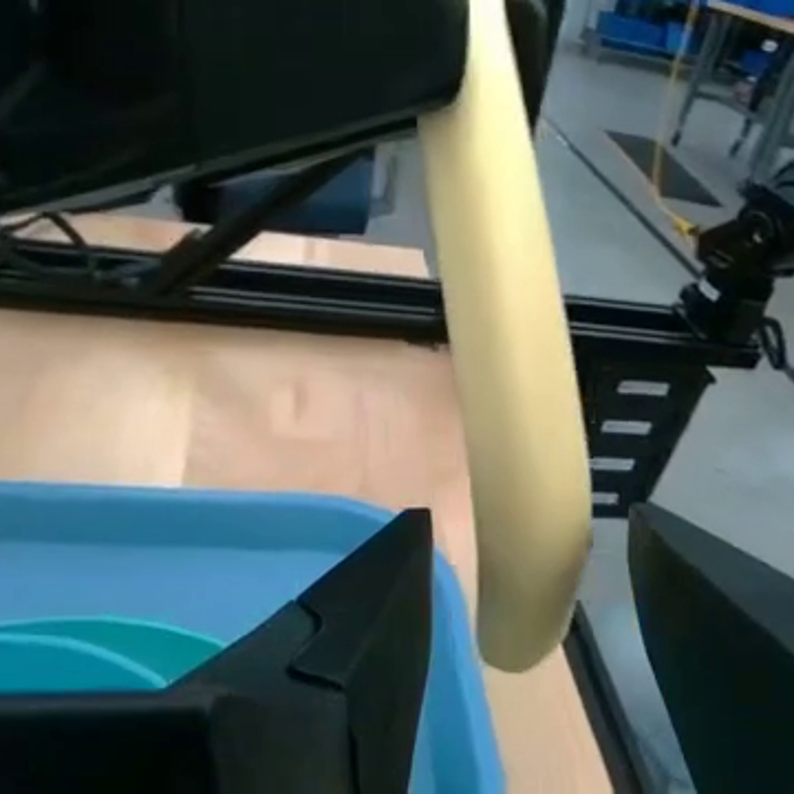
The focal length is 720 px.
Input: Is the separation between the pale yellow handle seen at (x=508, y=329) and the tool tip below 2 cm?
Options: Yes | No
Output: No
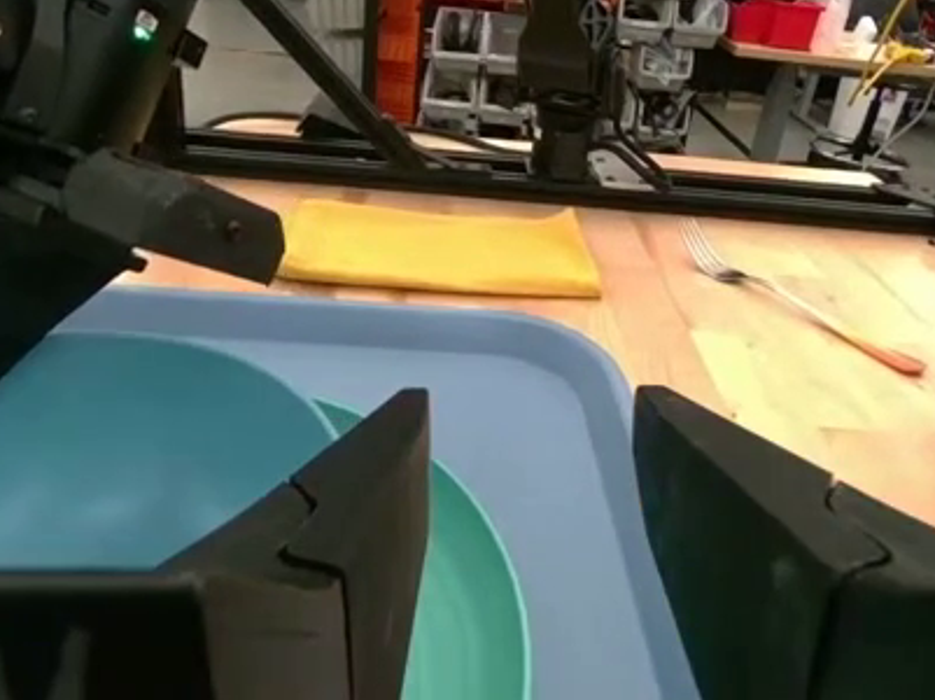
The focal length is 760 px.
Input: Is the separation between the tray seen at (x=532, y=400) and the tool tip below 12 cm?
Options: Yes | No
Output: No
